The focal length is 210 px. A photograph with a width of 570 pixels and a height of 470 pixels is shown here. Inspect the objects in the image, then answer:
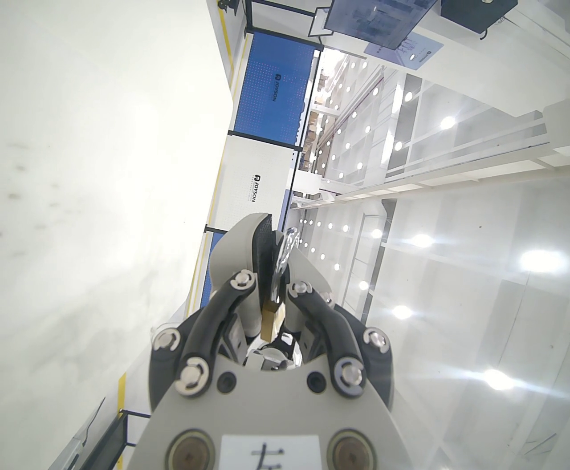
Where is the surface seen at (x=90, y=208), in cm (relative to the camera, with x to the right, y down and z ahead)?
(-17.1, -2.4, 18.6)

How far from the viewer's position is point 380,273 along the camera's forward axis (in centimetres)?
748.4

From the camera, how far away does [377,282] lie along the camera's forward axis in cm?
750.2

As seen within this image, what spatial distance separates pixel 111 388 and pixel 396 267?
8.095m

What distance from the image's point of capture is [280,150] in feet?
9.827

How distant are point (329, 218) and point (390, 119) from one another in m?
4.106

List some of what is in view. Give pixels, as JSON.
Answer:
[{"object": "lock", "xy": [270, 319]}]

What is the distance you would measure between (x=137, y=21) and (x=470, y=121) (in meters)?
7.560

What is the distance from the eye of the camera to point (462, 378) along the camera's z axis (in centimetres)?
524.1

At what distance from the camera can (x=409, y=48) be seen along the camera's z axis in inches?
101.75

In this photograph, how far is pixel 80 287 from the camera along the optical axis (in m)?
0.197

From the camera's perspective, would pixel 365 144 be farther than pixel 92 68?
Yes

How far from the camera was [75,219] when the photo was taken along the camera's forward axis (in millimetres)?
172

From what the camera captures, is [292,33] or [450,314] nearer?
[292,33]

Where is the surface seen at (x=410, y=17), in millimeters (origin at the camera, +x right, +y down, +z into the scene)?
(1198, -1956, 1717)

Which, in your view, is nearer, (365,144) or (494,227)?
(494,227)

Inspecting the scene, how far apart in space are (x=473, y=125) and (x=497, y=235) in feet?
9.579

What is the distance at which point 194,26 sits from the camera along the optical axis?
0.272m
